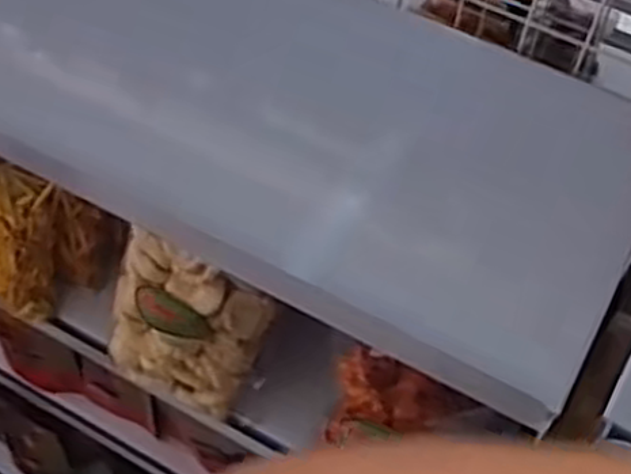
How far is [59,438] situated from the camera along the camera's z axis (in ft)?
4.690

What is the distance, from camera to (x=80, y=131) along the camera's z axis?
1596 millimetres

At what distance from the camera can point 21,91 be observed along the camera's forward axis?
4.969 feet

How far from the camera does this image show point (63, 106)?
156.3 cm

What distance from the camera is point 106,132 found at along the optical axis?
1.607 meters

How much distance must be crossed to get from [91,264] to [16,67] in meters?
0.664

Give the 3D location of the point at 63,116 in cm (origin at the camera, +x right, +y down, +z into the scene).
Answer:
(-42.7, -20.3, 156.7)

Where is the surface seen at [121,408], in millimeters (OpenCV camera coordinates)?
(-243, 212, 1157)

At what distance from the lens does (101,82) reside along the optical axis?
61.44 inches

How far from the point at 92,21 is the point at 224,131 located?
27.6 centimetres

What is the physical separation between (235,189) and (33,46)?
1.353ft

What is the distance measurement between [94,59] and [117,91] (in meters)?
0.069

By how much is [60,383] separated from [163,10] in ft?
1.945

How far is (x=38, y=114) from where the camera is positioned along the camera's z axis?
61.13 inches

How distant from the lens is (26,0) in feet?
4.691

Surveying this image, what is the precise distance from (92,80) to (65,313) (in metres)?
0.701

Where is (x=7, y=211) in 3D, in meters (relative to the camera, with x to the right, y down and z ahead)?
(-0.289, -0.024, 0.869)

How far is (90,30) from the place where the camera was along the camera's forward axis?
150.9 centimetres
